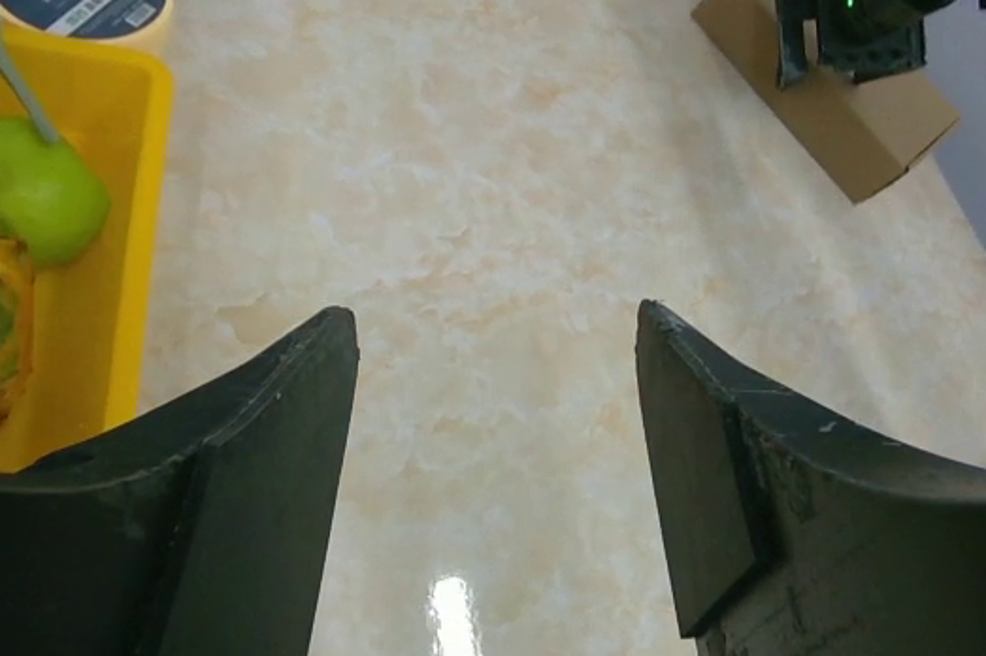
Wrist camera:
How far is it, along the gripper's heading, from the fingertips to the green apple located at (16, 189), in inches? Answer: 5
